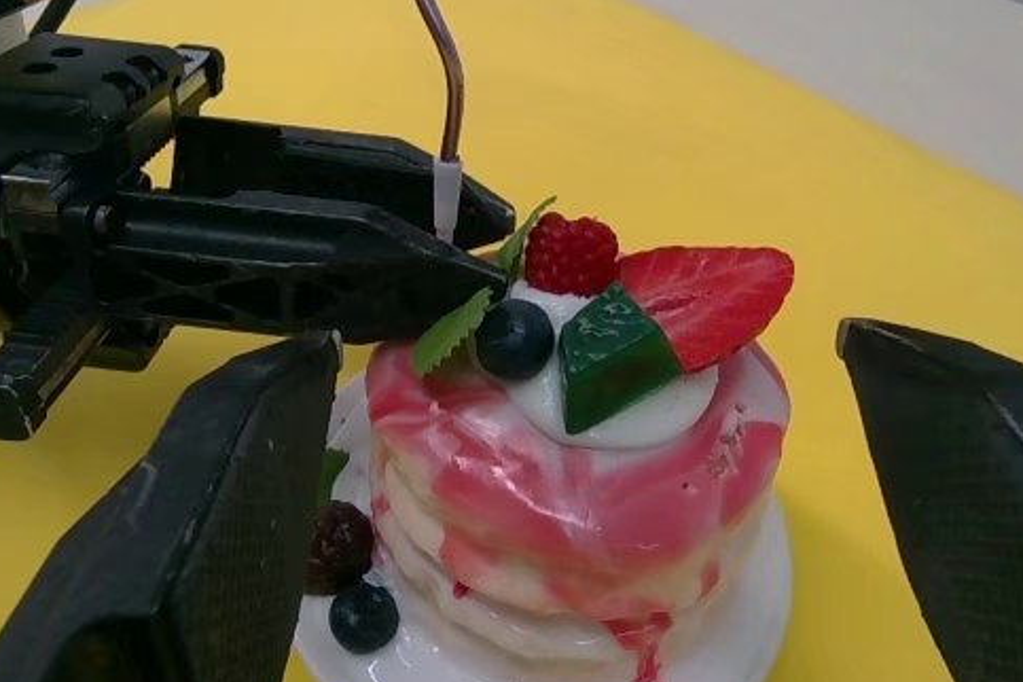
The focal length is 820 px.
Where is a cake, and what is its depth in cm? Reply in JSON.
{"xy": [577, 443], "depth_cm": 14.3}
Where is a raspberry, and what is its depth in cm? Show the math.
Location: (572, 257)
Endpoints: (525, 250), (614, 258)
Size in the image = √((614 - 525)² + (258 - 250)²) = 89 px
Actual size ≈ 1.7 cm
Depth = focal length · actual size / size in the image = 820 · 1.7 / 89 = 15.7 cm
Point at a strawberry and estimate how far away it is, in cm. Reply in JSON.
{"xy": [714, 299], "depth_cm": 15.2}
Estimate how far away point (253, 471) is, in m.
0.07
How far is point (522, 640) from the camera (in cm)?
15.9
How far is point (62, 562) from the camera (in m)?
0.06
